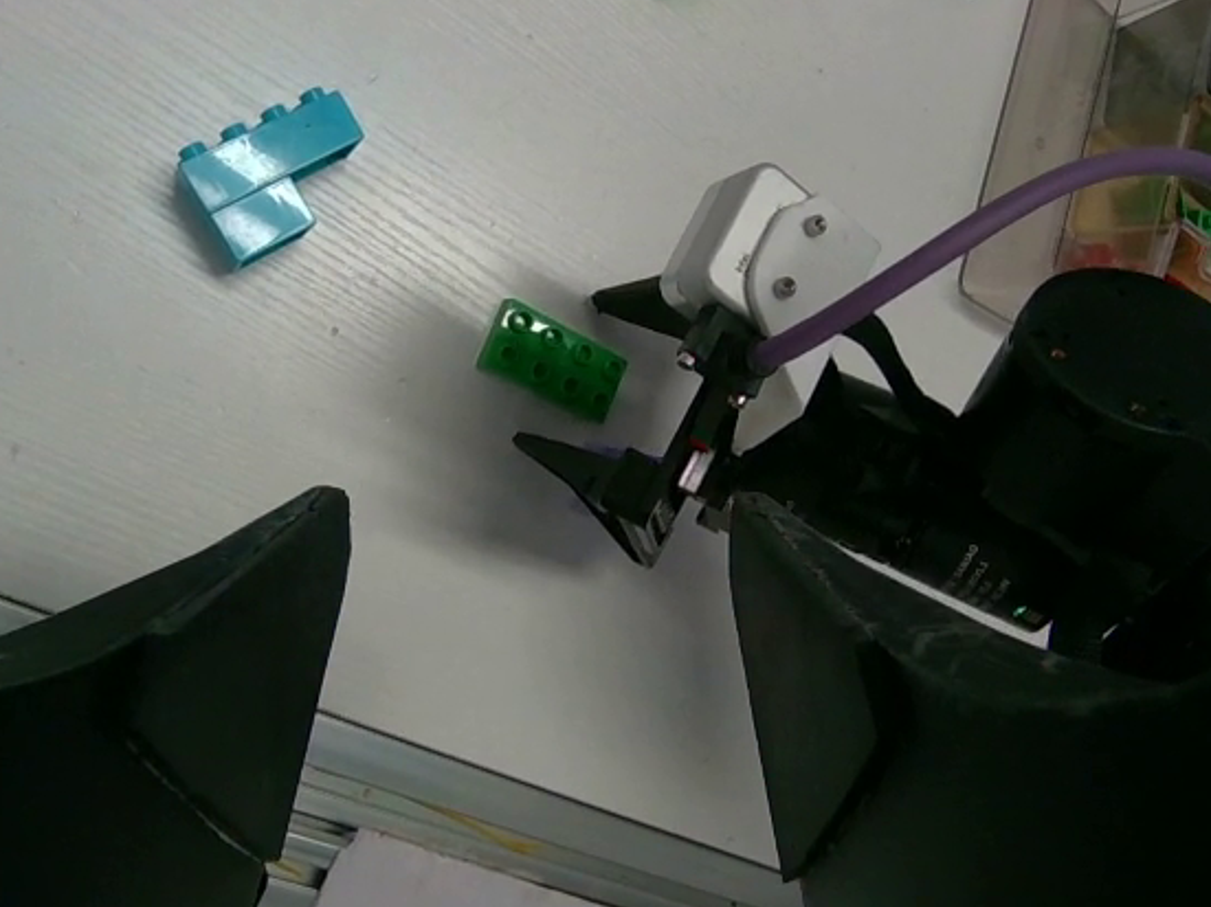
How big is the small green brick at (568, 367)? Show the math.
Real span ≈ 6.4 cm
Opposite edges: (490, 330), (617, 391)
Span in pixels = √((617 - 490)² + (391 - 330)²) = 141 px
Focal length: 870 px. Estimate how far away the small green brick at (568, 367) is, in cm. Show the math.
Distance = focal length · real span / span in pixels = 870 · 6.4 / 141 = 39.5 cm
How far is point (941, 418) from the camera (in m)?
0.275
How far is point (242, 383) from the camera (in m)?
0.331
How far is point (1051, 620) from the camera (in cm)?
26.7
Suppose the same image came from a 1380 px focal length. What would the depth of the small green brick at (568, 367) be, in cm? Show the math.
Distance = focal length · real span / span in pixels = 1380 · 6.4 / 141 = 62.6 cm
